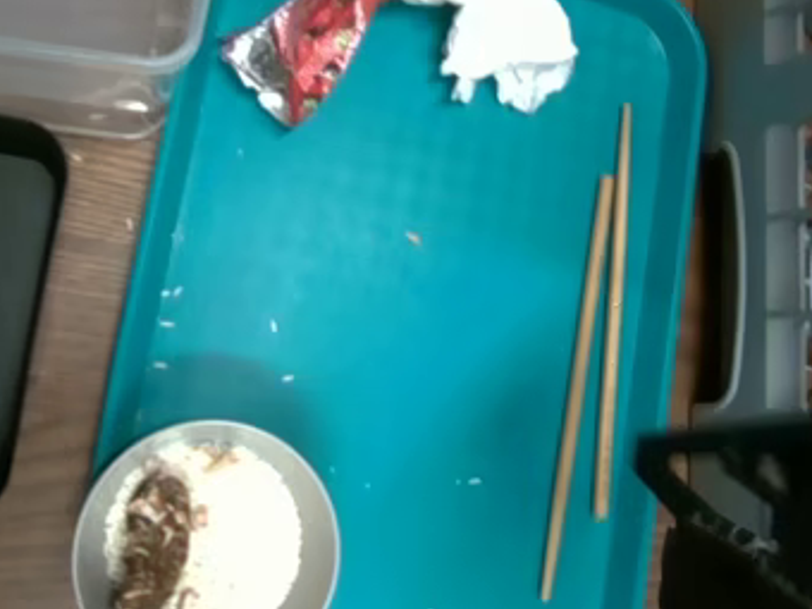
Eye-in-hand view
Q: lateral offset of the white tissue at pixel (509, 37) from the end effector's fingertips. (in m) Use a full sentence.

For the fingers to line up with the white tissue at pixel (509, 37), the hand should shift 0.114 metres right.

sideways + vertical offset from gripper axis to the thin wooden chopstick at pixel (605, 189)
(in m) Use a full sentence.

To line the gripper up with the thin wooden chopstick at pixel (605, 189) in its own frame, it should move 0.181 metres right and 0.087 metres down.

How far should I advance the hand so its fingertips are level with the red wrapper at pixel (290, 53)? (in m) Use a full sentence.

Along where the gripper points, the separation between its tips and the red wrapper at pixel (290, 53) is 0.339 metres.

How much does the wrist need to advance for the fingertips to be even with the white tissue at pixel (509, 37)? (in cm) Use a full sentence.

Along where the gripper points, the separation between its tips and the white tissue at pixel (509, 37) is 35.6 centimetres.

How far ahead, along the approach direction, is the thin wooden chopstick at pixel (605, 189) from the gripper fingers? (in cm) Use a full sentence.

In the pointing direction, the distance still to close between the jaws and the thin wooden chopstick at pixel (605, 189) is 35.8 centimetres.

